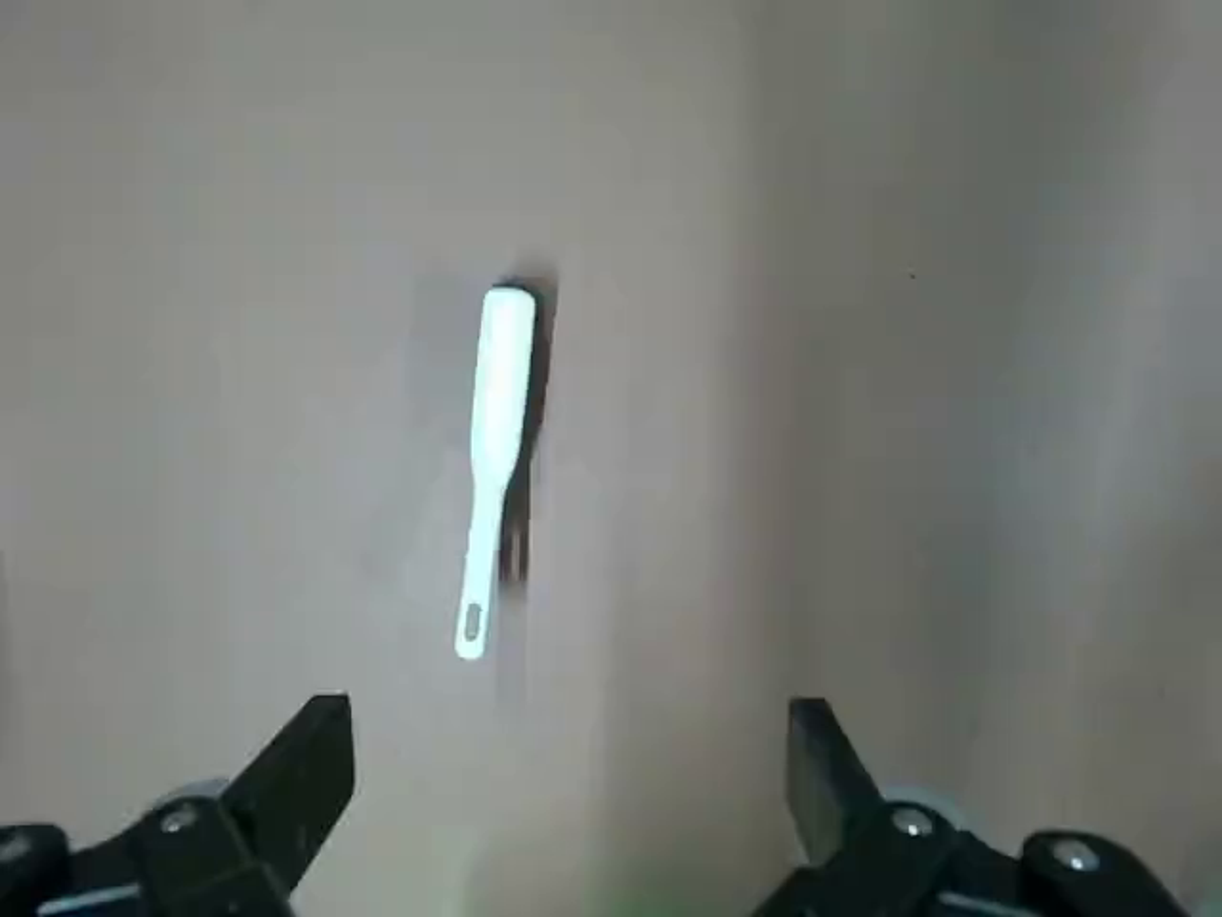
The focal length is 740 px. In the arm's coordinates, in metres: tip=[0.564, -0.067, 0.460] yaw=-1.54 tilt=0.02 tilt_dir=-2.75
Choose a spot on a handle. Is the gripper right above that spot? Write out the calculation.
Handle: pixel (472, 629)
Going straight down, the gripper lands at: (609, 448)
Gap right in the image ≈ -0.103 m
Gap up in the image ≈ -0.126 m
Image right, in the arm's axes = (cos(yaw), sin(yaw)) = (cos(-1.54), sin(-1.54)) = (0.031, -1.000)
Image up, in the arm's axes = (-sin(yaw), cos(yaw)) = (1.000, 0.031)
Move = gap right * image right + gap up * image up = -0.103 * (0.031, -1.000) + (-0.126) * (1.000, 0.031) = (-0.129, 0.099) m
Target = tip + move = (0.564, -0.067) + (-0.129, 0.099) = (0.435, 0.032) m
Length of the move = sqrt((-0.129)^2 + 0.099^2) = 0.163 m
Lined up (within 0.02 m)? 0.163 >= 0.02, so no
